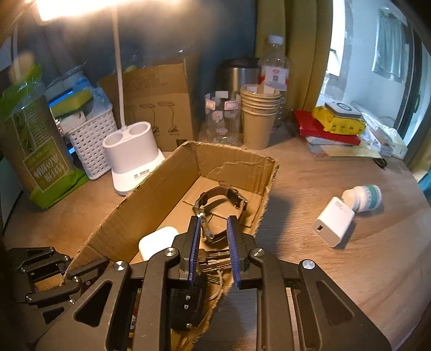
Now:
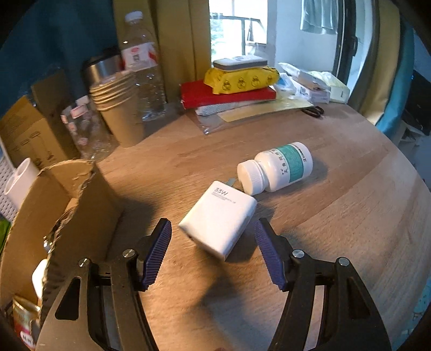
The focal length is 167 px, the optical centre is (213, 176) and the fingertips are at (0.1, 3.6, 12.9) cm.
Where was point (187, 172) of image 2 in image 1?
[308, 185]
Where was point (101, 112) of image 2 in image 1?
[245, 114]
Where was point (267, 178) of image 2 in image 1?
[360, 203]
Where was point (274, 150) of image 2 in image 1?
[366, 187]
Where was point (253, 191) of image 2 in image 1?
[352, 209]
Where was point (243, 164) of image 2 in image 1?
[349, 191]
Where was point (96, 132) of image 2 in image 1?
[234, 128]
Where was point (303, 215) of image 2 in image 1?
[369, 232]
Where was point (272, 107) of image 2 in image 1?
[356, 151]
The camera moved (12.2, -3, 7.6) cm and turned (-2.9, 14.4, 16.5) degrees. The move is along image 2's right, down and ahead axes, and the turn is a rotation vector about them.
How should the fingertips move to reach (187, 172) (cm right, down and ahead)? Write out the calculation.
Match in image 1: (308, 185)
Lens distortion: too large to triangulate
Depth ≈ 20.4 cm
Right of the camera = (x − centre x) × depth / focal length = (187 − 213) × 20.4 / 167 = -3.2 cm
Down from the camera = (y − centre y) × depth / focal length = (172 − 176) × 20.4 / 167 = -0.5 cm
From the fingertips = (right, down, depth) − fingertips = (-3.2, -0.5, 20.4) − (0.1, 3.6, 12.9) = (-3.3, -4.1, 7.5) cm
Between the fingers? no
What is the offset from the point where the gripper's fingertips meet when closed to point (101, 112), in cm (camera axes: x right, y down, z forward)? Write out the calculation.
Match in image 1: (245, 114)
Lens distortion: too large to triangulate
Depth ≈ 19.6 cm
Right of the camera ≈ -16.9 cm
Down from the camera ≈ -9.7 cm
From the fingertips = (right, down, depth) − fingertips = (-16.9, -9.7, 19.6) − (0.1, 3.6, 12.9) = (-17.0, -13.3, 6.7) cm
Between the fingers? no
